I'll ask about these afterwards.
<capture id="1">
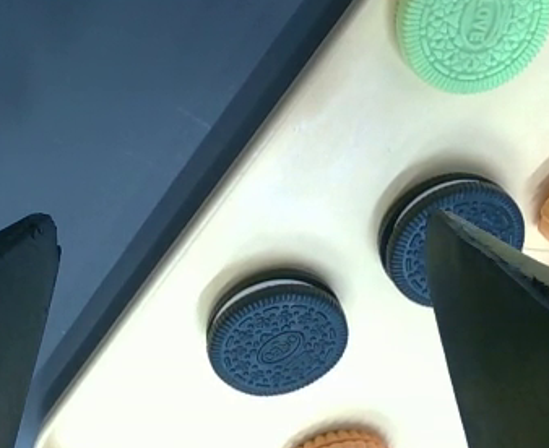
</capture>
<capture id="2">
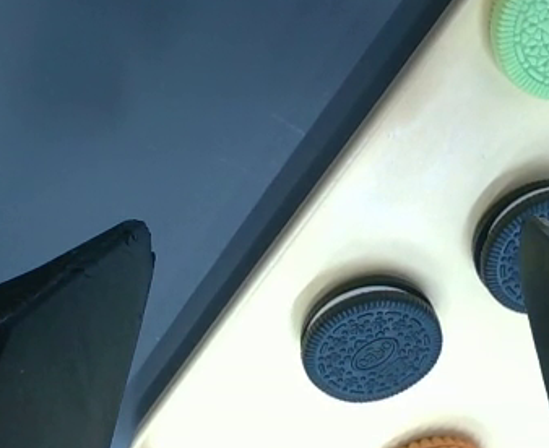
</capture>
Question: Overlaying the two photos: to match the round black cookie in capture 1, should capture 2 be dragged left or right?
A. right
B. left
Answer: B

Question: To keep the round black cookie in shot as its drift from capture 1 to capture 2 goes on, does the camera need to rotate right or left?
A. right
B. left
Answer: A

